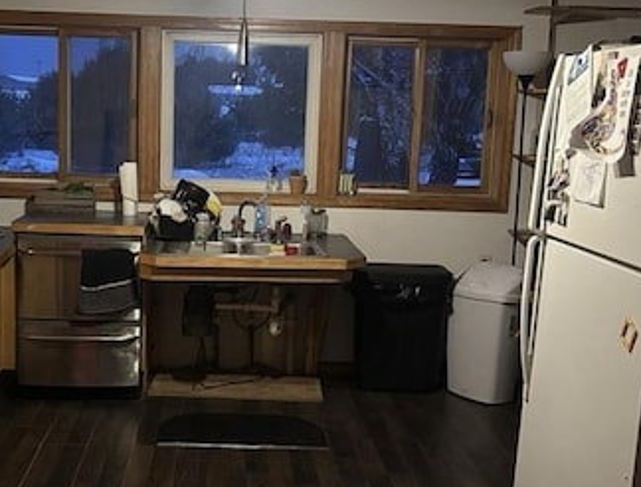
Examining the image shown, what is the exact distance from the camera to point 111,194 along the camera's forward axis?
15.5ft

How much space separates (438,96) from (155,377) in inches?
87.3

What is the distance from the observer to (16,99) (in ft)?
15.3

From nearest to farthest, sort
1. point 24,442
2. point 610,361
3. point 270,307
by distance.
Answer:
point 610,361 → point 24,442 → point 270,307

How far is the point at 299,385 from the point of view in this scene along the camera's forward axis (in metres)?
4.70

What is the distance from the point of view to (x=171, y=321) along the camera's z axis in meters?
4.77

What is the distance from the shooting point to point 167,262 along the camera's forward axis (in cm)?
402

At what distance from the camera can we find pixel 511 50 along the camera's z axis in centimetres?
485

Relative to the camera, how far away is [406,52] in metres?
4.87

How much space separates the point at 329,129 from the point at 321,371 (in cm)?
135

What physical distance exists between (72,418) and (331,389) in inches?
55.9

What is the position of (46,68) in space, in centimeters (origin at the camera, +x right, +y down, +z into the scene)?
(-152, -97, 466)

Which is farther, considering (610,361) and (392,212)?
(392,212)

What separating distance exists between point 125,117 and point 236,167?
2.23 ft

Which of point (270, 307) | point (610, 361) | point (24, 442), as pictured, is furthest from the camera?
point (270, 307)

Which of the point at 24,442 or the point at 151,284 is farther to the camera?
the point at 151,284

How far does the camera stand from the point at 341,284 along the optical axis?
4.62 metres

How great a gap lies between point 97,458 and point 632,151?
7.92 feet

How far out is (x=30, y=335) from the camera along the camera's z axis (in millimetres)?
4149

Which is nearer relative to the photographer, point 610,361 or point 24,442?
point 610,361

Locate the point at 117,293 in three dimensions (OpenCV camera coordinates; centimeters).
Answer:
(-98, 24, 407)

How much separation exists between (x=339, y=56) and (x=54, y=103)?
1597 mm

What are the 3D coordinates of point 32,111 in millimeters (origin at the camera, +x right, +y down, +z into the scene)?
(-1611, -738, 4694)
